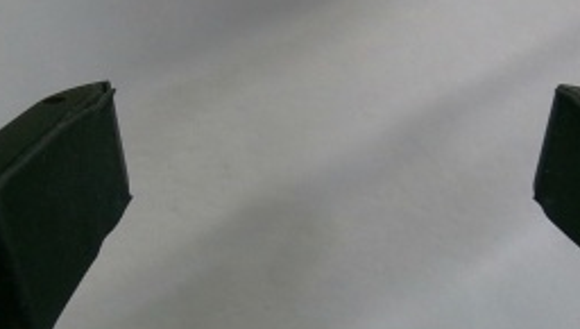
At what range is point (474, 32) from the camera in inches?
7.09

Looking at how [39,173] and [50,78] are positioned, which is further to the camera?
[50,78]

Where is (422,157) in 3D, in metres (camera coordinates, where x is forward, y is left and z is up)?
(0.159, -0.043, 0.002)

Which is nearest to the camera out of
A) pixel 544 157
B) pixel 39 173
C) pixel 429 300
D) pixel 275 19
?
pixel 39 173

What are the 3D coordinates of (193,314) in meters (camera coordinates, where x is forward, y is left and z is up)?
(0.140, 0.027, -0.042)

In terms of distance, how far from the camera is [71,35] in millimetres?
184

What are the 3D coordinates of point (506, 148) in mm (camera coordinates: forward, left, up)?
(159, -71, 5)

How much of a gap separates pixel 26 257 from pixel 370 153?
111 millimetres

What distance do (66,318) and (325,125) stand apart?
9.6cm

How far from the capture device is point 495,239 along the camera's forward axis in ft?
0.48

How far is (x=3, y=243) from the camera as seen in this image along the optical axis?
6.6 cm

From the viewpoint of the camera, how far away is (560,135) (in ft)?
0.29

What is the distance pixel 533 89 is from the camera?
169 millimetres

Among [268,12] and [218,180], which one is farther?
[268,12]

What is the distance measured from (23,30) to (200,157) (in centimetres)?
8.9

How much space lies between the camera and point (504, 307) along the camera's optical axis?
139 millimetres

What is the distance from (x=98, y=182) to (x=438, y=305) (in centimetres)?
9.9

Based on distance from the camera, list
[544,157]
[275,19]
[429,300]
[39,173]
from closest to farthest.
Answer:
1. [39,173]
2. [544,157]
3. [429,300]
4. [275,19]

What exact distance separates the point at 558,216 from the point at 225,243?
3.60 inches

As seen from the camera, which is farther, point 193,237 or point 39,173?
point 193,237

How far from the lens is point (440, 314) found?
0.454 ft

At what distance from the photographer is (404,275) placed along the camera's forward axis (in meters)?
0.14

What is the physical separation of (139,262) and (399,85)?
103 millimetres
